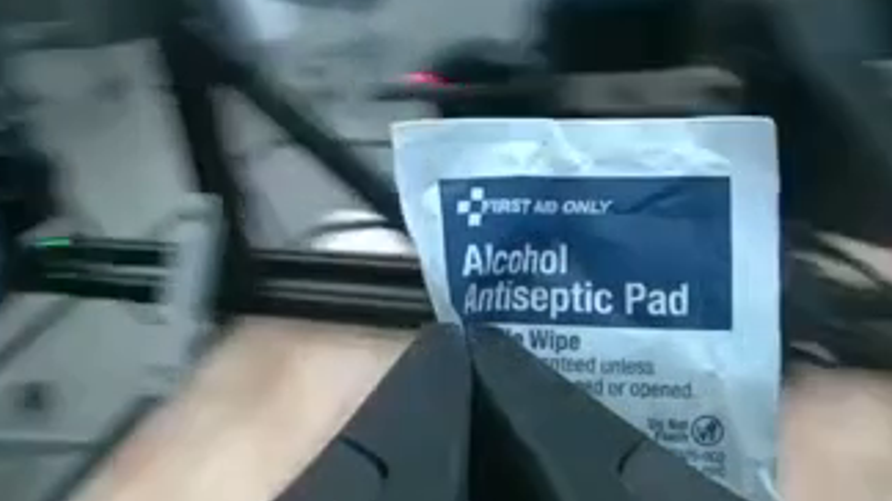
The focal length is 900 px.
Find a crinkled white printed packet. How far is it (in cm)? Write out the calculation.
Pixel: (593, 227)
Edge pixels: (439, 315), (780, 315)
Apparent span = 780 − 439 = 341 px
Real span ≈ 4.2 cm
Depth = focal length × real span ÷ apparent span = 900 × 4.2 ÷ 341 = 11.1 cm
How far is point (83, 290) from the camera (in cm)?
80.0
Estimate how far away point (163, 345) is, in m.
0.66
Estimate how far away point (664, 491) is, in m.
0.07
